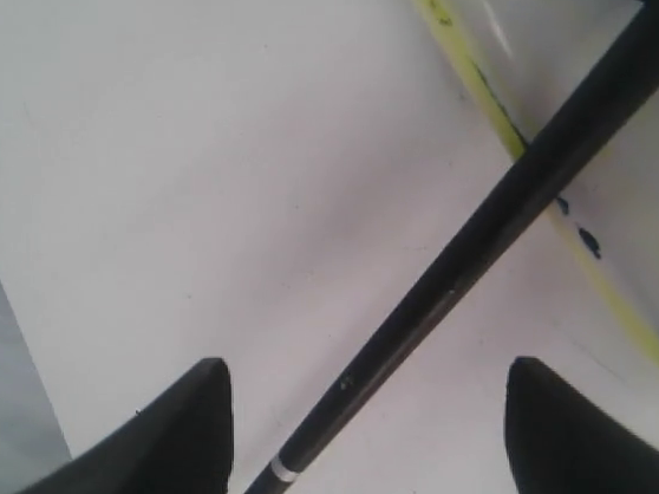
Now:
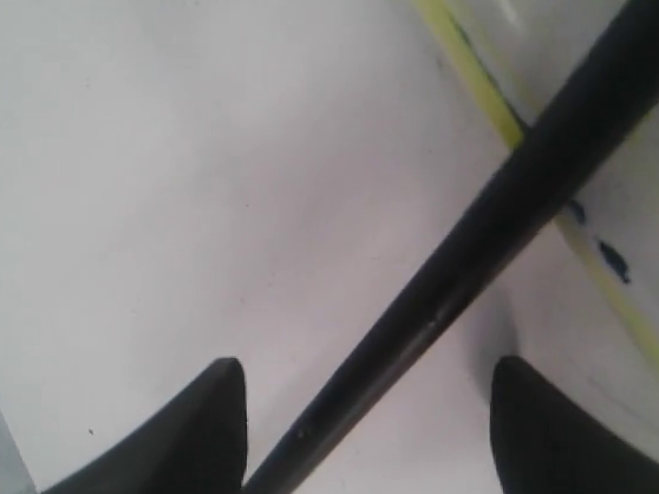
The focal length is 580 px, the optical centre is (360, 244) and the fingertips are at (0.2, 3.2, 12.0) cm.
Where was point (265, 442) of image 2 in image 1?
[313, 394]
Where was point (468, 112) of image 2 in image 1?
[481, 132]
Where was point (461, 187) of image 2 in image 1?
[473, 189]
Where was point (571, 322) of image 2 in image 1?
[557, 293]
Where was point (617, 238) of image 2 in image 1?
[593, 225]
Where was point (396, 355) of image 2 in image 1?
[423, 318]
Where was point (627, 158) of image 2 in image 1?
[601, 165]
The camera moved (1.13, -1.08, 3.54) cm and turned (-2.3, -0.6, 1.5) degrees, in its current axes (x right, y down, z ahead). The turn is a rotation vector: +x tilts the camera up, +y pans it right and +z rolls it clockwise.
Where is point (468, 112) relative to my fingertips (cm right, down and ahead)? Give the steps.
Match in image 1: (481, 132)
Lens distortion: small
Corrected for the turn = (481, 132) rotated by (2.3, 0.6, -1.5) degrees = (485, 104)
Disparity in x = 485 - 468 = 17 px
Pixels from centre = 485 - 360 = 125 px
Depth = (focal length * move right - pixels from centre * move ahead) / disparity = (580 * 1.13 - 125 * 3.54) / 17 = (655.4 - 442.5) / 17 = 212.9 / 17 = 12.5 cm
Right of the camera = (x - centre x) * depth / focal length = (468 - 360) * 12.5 / 580 = 2.3 cm
Down from the camera = (y - centre y) * depth / focal length = (112 - 244) * 12.5 / 580 = -2.8 cm
Offset = (right, down, depth) - fingertips = (2.3, -2.8, 12.5) - (0.2, 3.2, 12.0) = (2.1, -6.0, 0.5) cm
Between the fingers? no
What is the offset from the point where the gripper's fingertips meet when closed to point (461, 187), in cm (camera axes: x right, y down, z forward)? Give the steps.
Match in image 1: (473, 189)
Lens distortion: small
Corrected for the turn = (473, 189) rotated by (2.3, 0.6, -1.5) degrees = (478, 162)
Disparity in y = 162 - 187 = -25 px
Pixels from centre = 162 - 244 = -82 px
Depth = (focal length * move down - pixels from centre * move ahead) / disparity = (580 * (-1.08) - (-82) * 3.54) / (-25) = (-626.4 - (-290.28)) / (-25) = -336.12 / (-25) = 13.4 cm
Right of the camera = (x - centre x) * depth / focal length = (461 - 360) * 13.4 / 580 = 2.3 cm
Down from the camera = (y - centre y) * depth / focal length = (187 - 244) * 13.4 / 580 = -1.3 cm
Offset = (right, down, depth) - fingertips = (2.3, -1.3, 13.4) - (0.2, 3.2, 12.0) = (2.1, -4.5, 1.4) cm
Between the fingers? no
